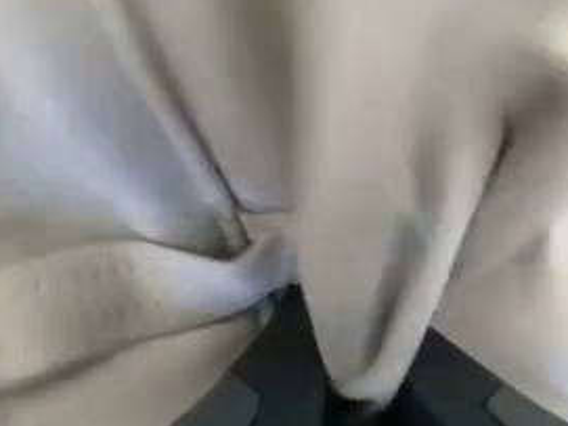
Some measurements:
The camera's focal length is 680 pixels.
| the point at (338, 103) ↔ the olive-khaki garment located at (357, 336) distance | 0.03 metres |
| the point at (332, 95) depth | 0.10 metres |
| estimated depth of the seamed hem located at (103, 305) | 0.10 metres |
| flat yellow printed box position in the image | flat yellow printed box not visible |
| the point at (271, 129) z-depth | 0.10 metres |
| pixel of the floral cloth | not visible |
